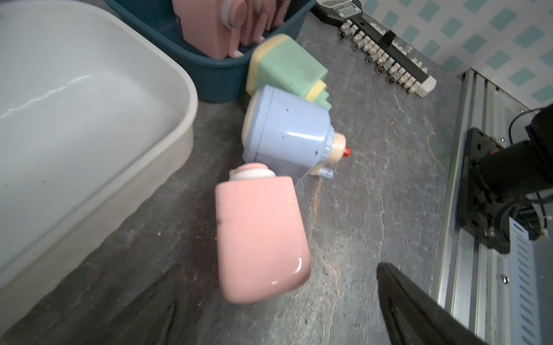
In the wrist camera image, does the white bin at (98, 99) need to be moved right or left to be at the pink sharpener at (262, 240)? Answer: right
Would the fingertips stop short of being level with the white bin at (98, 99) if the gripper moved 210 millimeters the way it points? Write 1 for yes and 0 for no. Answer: 0
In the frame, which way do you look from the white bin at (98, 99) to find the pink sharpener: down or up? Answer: down
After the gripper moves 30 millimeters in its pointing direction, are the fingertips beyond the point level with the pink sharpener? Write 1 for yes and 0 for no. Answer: 1
